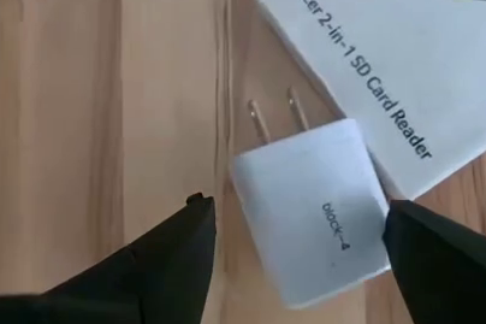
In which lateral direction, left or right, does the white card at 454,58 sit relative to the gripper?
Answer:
Right.
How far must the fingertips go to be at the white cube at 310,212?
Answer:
0.002m.
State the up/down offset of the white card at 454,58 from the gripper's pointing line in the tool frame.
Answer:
Up 0.038m.
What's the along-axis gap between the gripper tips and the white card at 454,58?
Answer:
0.024m.
